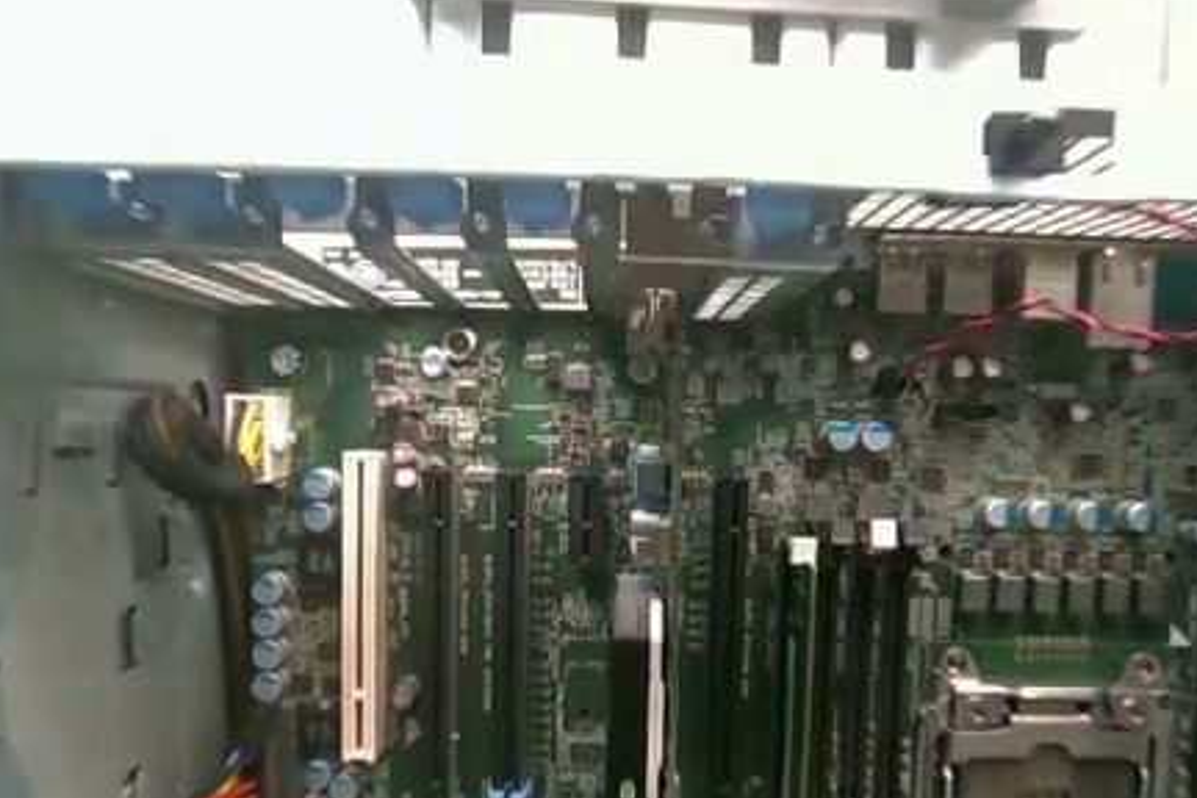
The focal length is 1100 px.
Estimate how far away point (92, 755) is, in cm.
23.4
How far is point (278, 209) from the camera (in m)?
0.20
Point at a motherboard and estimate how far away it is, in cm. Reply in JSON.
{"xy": [622, 594], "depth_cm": 24.8}
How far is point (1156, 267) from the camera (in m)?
0.29
